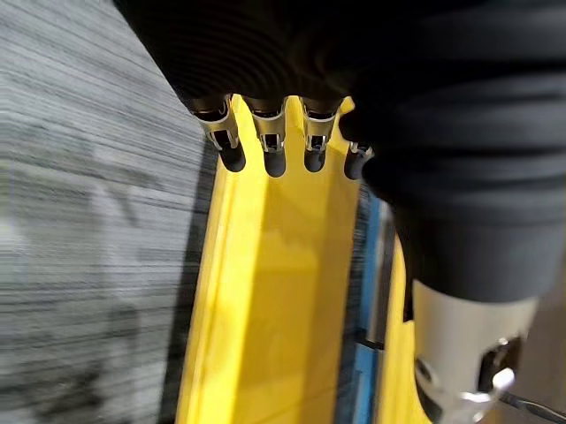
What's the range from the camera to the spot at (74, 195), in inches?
17.8 inches

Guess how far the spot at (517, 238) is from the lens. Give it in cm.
5.1 centimetres

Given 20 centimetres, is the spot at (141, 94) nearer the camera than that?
nope

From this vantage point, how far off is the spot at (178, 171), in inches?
22.7 inches

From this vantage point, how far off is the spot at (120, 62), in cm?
50.4 centimetres

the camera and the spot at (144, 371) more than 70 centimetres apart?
nope

